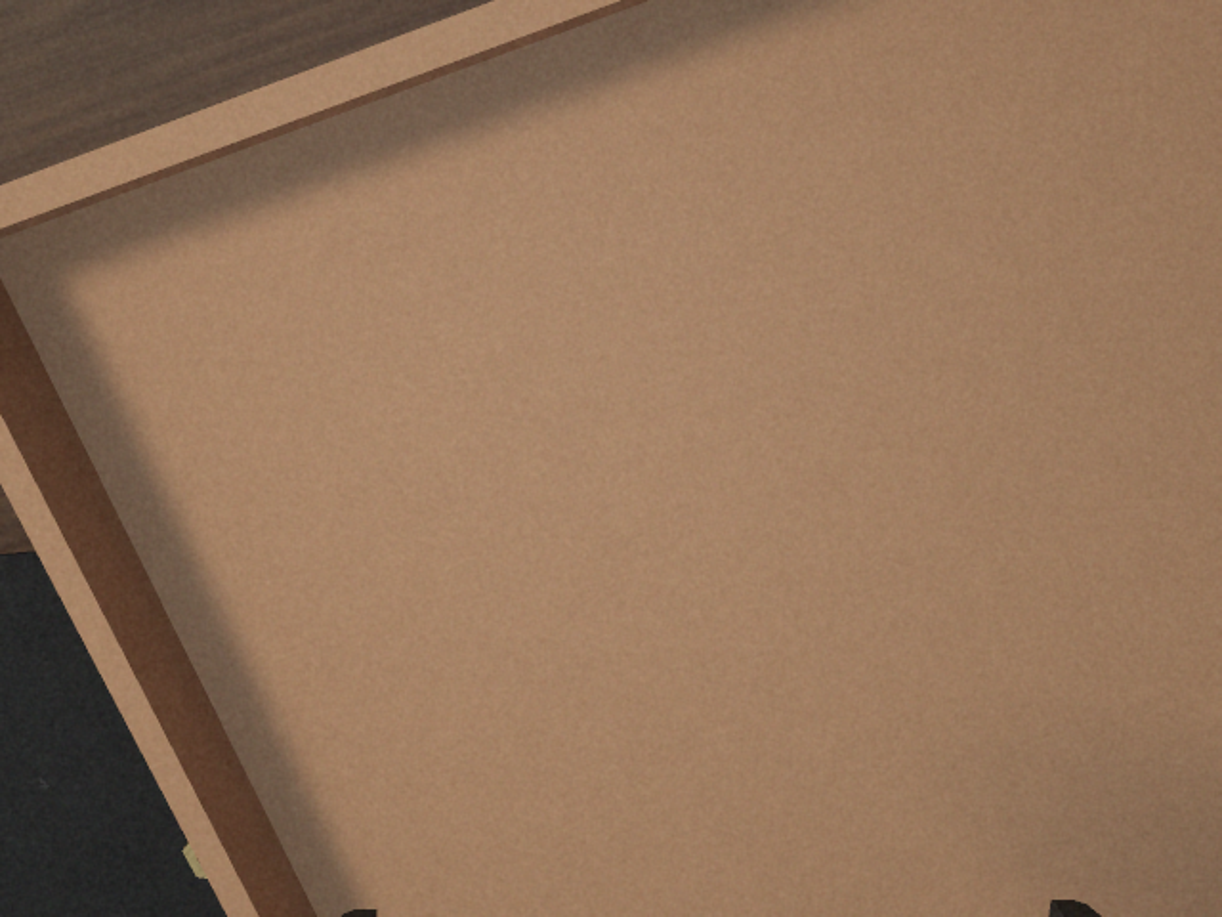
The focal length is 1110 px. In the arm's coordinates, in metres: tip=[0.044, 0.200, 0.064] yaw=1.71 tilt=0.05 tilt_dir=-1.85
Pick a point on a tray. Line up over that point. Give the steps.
Tray: pixel (655, 461)
Going straight down, the gripper lands at: (693, 542)
Offset right in the image ≈ -0.008 m
Offset up in the image ≈ 0.017 m
Image right, in the arm's axes = (cos(yaw), sin(yaw)) = (cos(1.71), sin(1.71)) = (-0.139, 0.990)
Image up, in the arm's axes = (-sin(yaw), cos(yaw)) = (-0.990, -0.139)
Move = offset right × image right + offset up × image up = -0.008 × (-0.139, 0.990) + 0.017 × (-0.990, -0.139) = (-0.016, -0.010) m
Goal = tip + move = (0.044, 0.200) + (-0.016, -0.010) = (0.028, 0.190) m
Length of the move = √((-0.016)² + (-0.010)²) = 0.019 m
Lined up before the move (within 0.02 m)? 0.019 < 0.02, so yes
